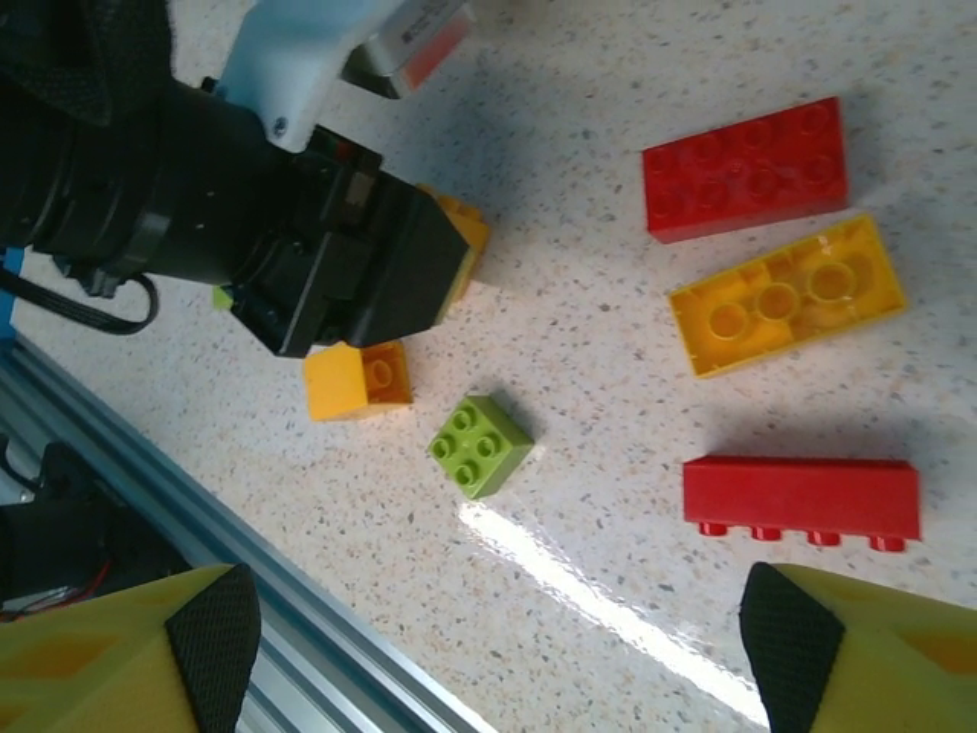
If I nudge the green brick @ (481, 446) away from the red brick @ (747, 170), which way does it travel in the photo, right or left? Answer: left
Which side edge of the image does the green brick @ (481, 446) manage to be nearer to than the red brick @ (747, 170), right or left? Answer: left
